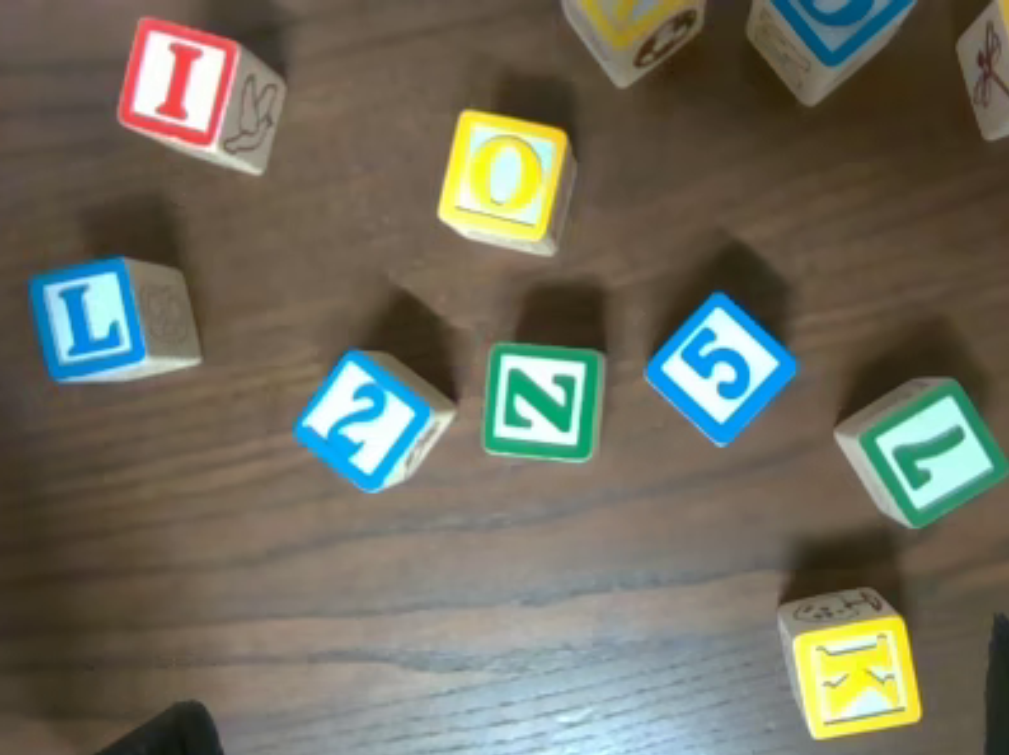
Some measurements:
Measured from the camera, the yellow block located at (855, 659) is 22.1 centimetres away.
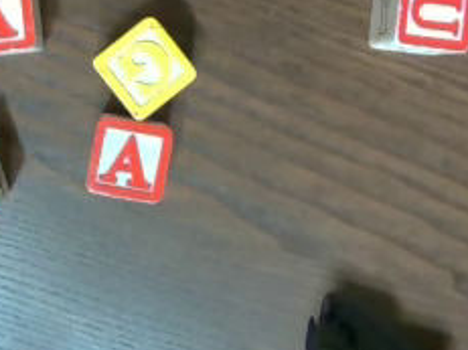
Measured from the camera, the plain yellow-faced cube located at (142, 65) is 25.6 centimetres away.
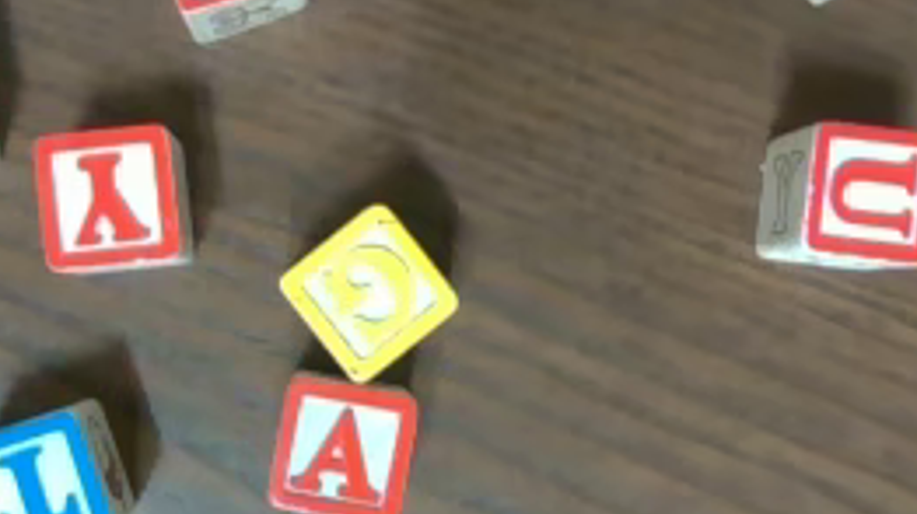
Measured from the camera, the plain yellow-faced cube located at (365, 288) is 25.6 centimetres away.
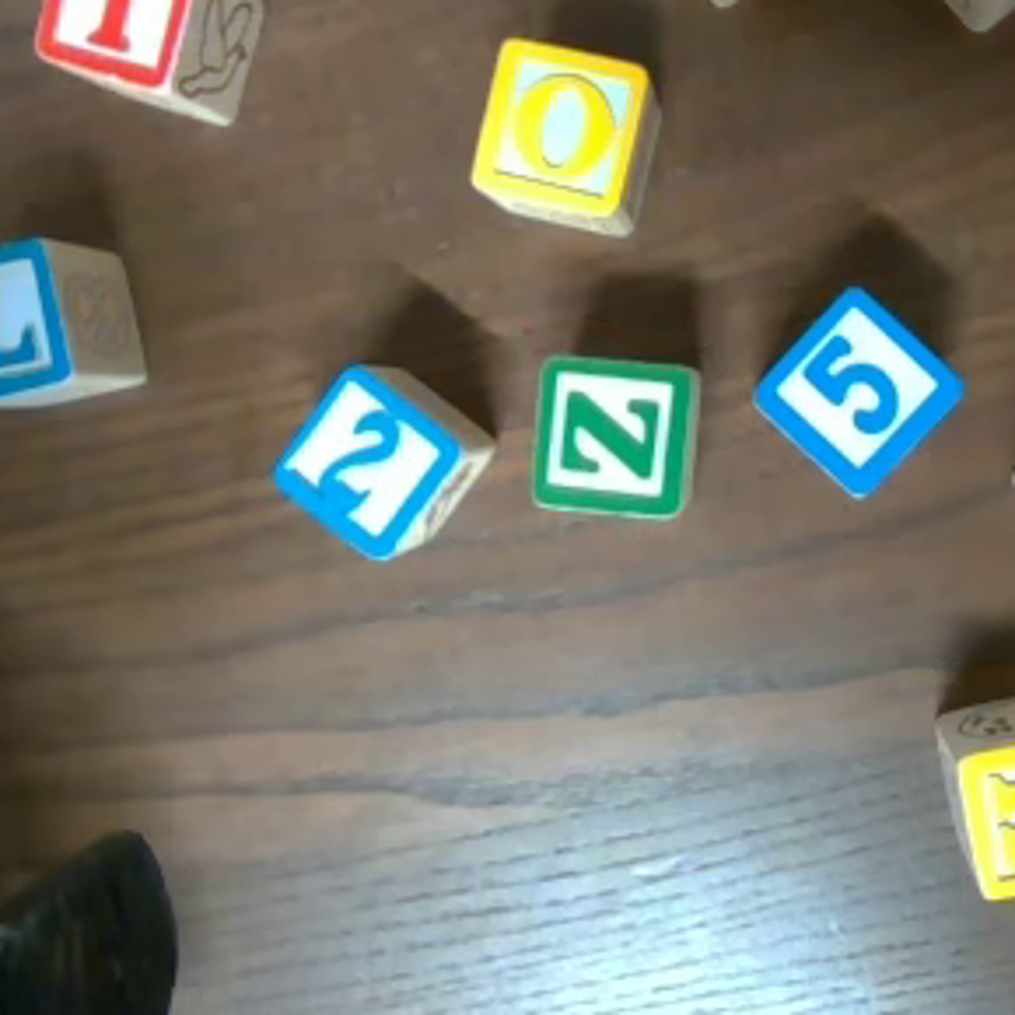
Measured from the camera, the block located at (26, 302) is 23.1 centimetres away.
